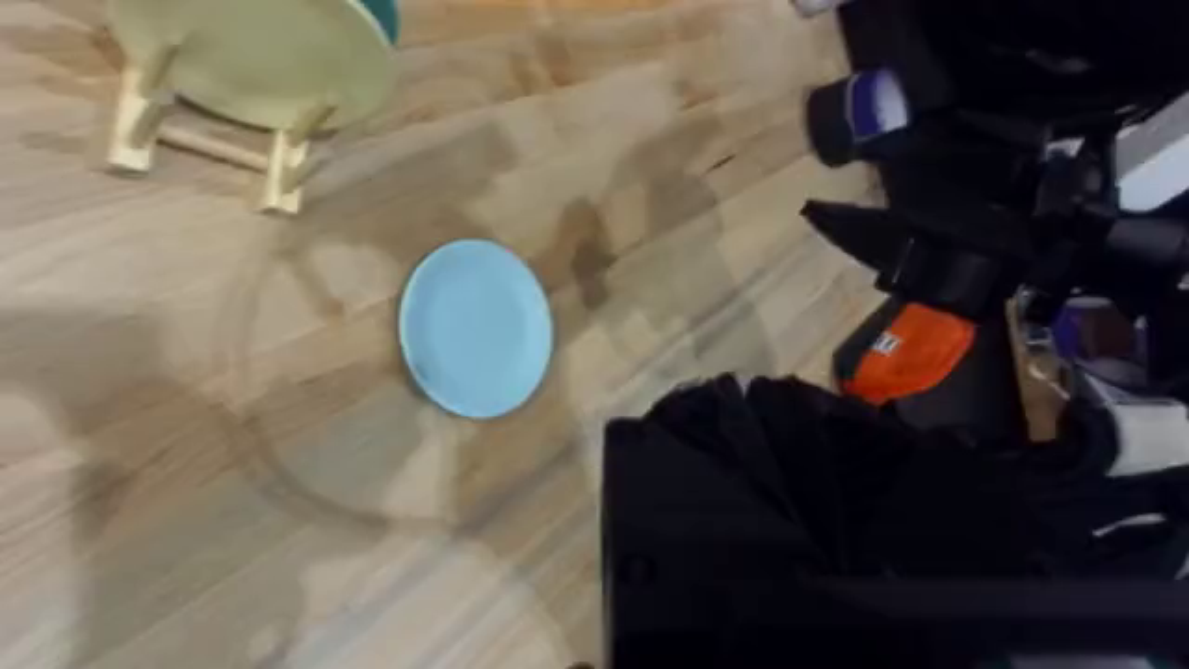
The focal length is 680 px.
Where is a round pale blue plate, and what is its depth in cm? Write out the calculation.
Position in the image: (476, 324)
Endpoints: (475, 240), (475, 417)
Apparent size = 417 − 240 = 177 px
Physical size ≈ 11.3 cm
Depth = focal length × physical size ÷ apparent size = 680 × 11.3 ÷ 177 = 43.4 cm
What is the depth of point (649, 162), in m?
0.58
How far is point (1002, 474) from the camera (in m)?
0.15
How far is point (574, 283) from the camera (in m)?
0.51
